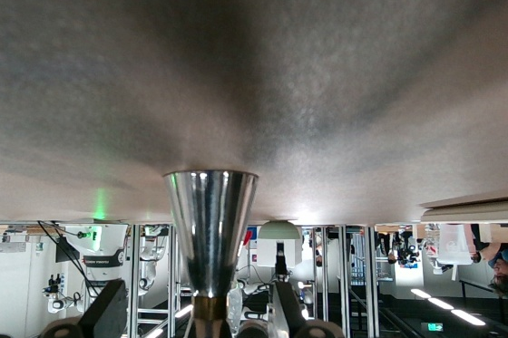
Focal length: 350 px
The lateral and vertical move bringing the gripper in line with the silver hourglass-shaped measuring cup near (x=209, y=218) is 6 millimetres right and 49 millimetres up.
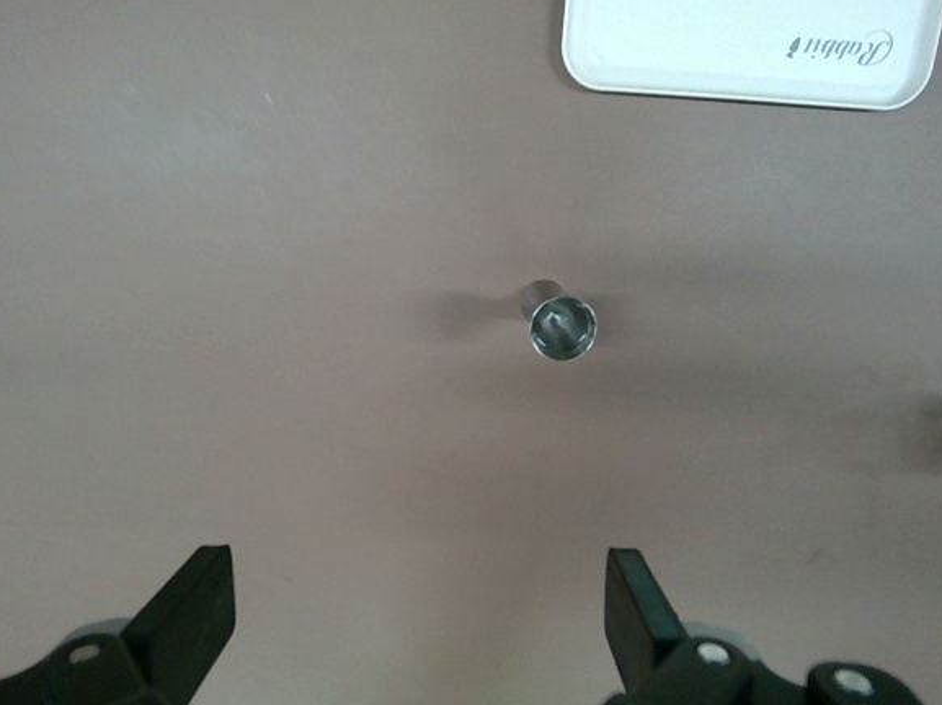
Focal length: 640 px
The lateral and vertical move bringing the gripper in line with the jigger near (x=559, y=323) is 82 millimetres right and 53 millimetres up.
